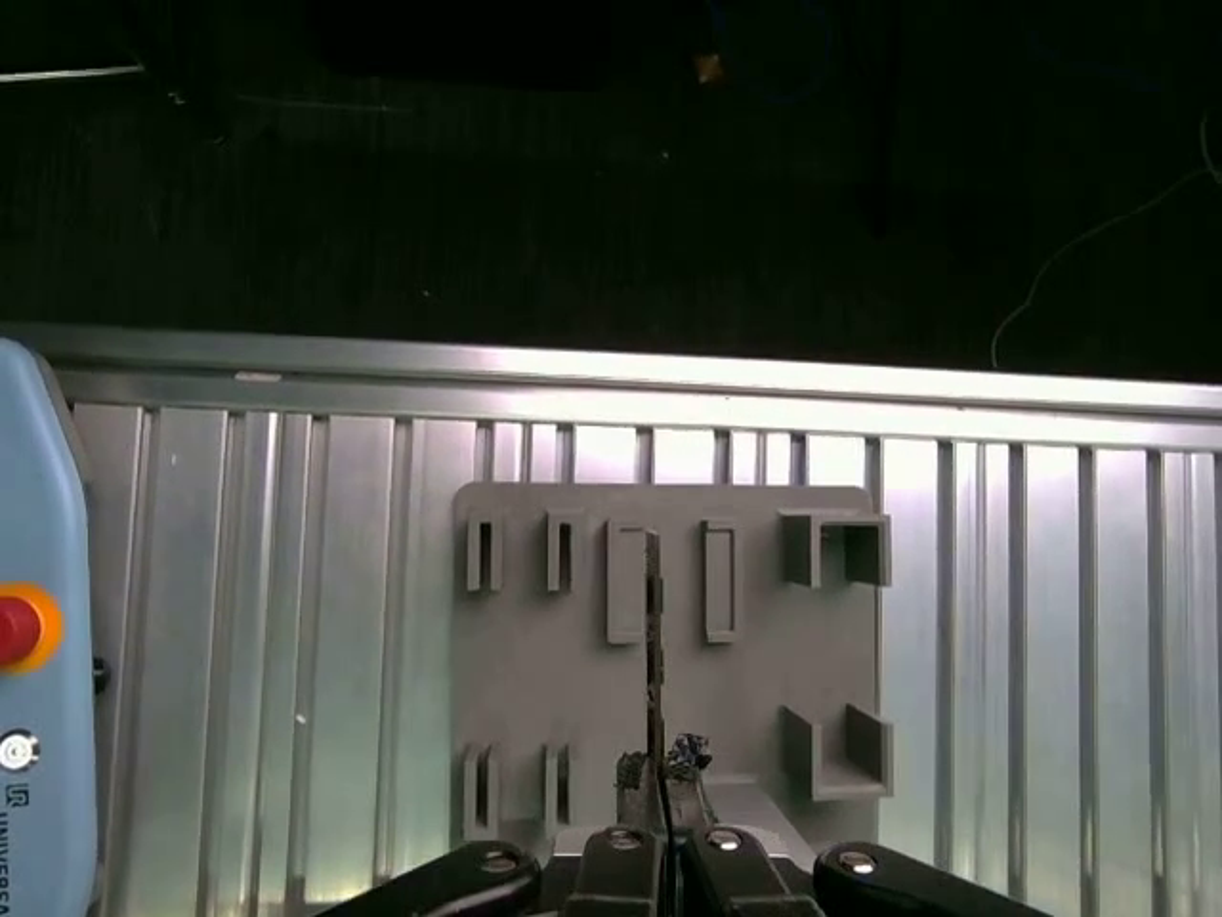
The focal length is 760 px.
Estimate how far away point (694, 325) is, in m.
1.17
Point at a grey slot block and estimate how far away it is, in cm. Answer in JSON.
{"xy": [837, 759], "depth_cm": 36.1}
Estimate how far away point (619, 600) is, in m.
0.35
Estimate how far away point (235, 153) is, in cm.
112.1
